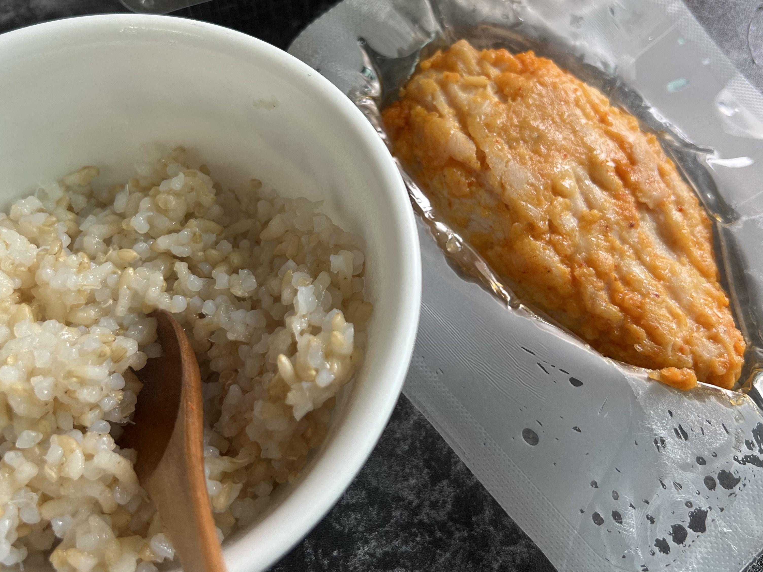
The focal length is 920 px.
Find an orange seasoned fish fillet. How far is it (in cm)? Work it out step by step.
Location: (571, 206)
Edges: (420, 65), (740, 372)
Span in pixels = √((740 - 420)² + (372 - 65)²) = 443 px
Physical span ≈ 12.0 cm
Depth = focal length × physical span / span in pixels = 920 × 12.0 / 443 = 24.9 cm
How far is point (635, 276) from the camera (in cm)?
24.0
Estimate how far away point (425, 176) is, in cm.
25.9
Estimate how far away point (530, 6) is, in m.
0.290
